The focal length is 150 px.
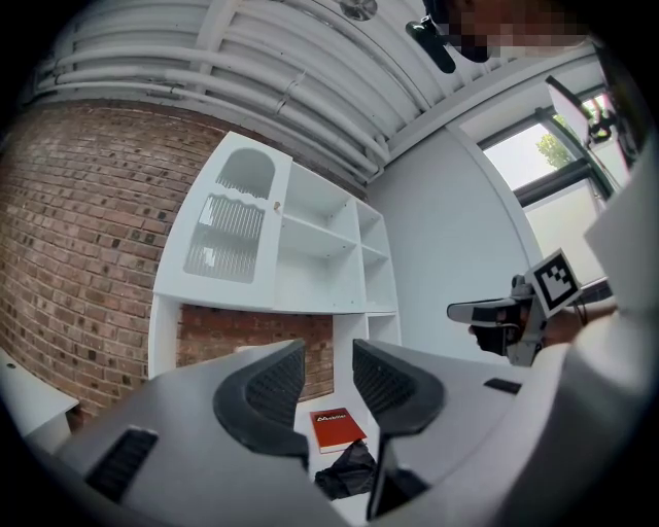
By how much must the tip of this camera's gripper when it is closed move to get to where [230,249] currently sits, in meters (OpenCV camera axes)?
(-0.276, -0.091, 0.270)

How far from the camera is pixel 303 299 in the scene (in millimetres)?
756

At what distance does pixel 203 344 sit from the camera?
0.482m

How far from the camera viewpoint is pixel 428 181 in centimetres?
111.5

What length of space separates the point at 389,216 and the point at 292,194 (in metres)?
0.974

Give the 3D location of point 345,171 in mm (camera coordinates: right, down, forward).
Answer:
(175, -980, 1505)

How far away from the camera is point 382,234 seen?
999mm

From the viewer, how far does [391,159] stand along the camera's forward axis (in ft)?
4.556

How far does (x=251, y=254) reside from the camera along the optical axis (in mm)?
412

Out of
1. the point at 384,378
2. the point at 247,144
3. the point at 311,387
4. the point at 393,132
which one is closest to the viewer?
the point at 384,378

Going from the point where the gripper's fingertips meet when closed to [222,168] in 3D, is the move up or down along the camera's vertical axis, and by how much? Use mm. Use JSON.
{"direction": "up", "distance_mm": 373}

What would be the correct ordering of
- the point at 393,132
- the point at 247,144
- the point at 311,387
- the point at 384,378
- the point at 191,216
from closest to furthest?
the point at 384,378, the point at 191,216, the point at 247,144, the point at 311,387, the point at 393,132

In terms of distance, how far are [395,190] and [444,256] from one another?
2.660ft

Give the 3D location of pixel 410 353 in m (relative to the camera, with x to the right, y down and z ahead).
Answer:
(0.049, 0.055, 0.081)

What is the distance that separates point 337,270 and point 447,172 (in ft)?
4.018

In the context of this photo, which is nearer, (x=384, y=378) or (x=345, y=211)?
(x=384, y=378)

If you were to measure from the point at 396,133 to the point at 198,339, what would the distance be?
7.320 feet

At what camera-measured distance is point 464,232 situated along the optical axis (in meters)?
0.859

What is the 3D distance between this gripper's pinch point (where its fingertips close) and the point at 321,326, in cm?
79.8

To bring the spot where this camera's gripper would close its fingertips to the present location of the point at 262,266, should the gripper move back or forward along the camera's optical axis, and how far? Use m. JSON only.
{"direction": "forward", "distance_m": 0.309}

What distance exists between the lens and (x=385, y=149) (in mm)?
1243

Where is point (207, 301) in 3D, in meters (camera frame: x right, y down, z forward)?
(-0.287, 0.089, 0.308)

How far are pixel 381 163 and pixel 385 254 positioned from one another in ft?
3.348

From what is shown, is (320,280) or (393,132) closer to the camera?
(320,280)

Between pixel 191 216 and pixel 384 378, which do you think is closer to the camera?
pixel 384 378

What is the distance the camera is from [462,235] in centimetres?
87.0

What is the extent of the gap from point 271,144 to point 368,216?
3.148ft
